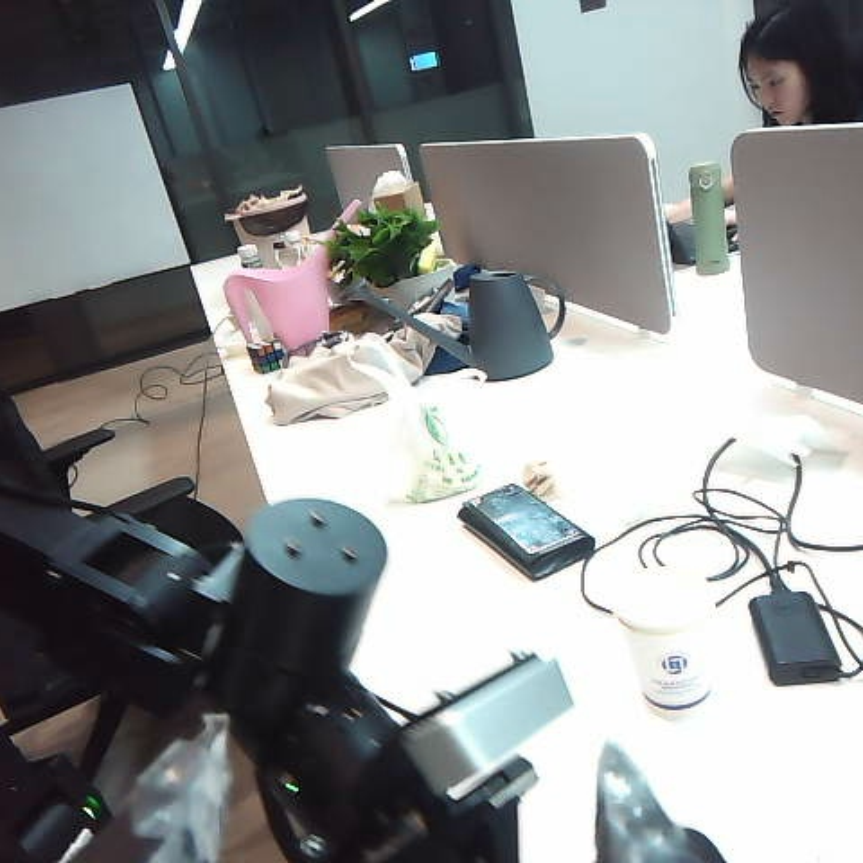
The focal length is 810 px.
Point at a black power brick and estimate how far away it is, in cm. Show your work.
Pixel: (795, 642)
Edge pixels: (763, 648), (826, 629)
Size in the image = √((826 − 763)² + (648 − 629)²) = 66 px
True size ≈ 5.2 cm
Depth = focal length × true size ÷ size in the image = 810 × 5.2 ÷ 66 = 63.8 cm
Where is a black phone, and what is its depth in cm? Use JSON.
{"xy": [516, 522], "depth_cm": 89.9}
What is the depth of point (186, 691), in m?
0.366
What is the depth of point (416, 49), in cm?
449.1
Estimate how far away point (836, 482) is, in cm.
87.6
